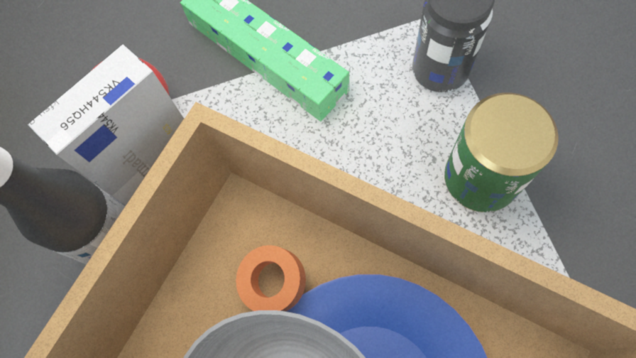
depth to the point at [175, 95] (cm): 58.1
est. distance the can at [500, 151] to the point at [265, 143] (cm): 18.6
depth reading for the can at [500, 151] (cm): 41.7
